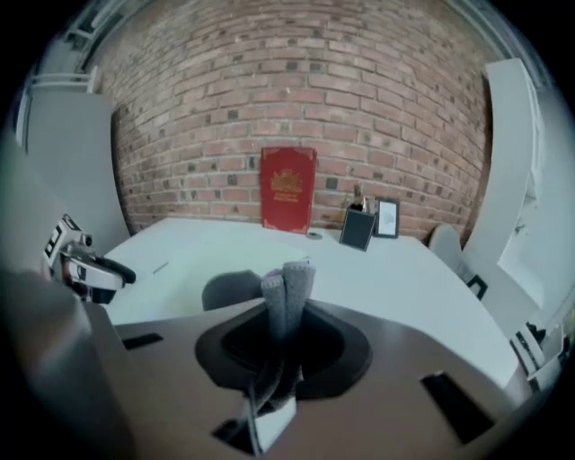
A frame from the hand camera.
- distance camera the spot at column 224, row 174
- About 18.4 in.
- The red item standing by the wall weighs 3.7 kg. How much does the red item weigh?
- The red item weighs 3.7 kg.
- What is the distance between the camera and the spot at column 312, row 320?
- About 3.2 in.
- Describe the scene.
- A wide fisheye view looks across a white table toward a brick wall. Several items stand along the back of the table, including an upright red item with gold decoration and some dark-framed pieces. Gripper parts with two grey fingers fill the foreground, and another mechanical device is at the left.
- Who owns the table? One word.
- Unknown
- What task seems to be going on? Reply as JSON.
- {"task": "unclear; a gripper is held over a table"}
